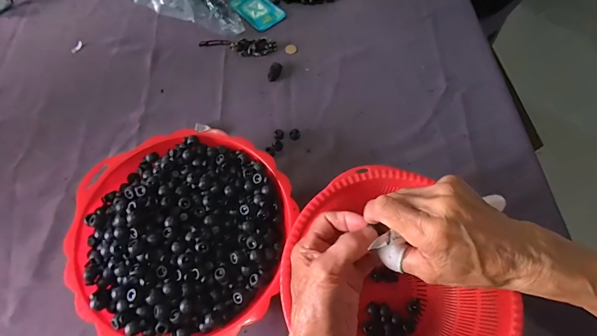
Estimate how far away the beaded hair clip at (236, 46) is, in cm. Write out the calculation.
Opposite edges: (199, 46), (276, 43)
Physical size ≈ 13.2 cm
Size in pixels = √((276 - 199)² + (46 - 43)²) = 77 px
Focal length ≈ 330 px
Distance from the camera = focal length · physical size / size in pixels = 330 · 13.2 / 77 = 56.6 cm
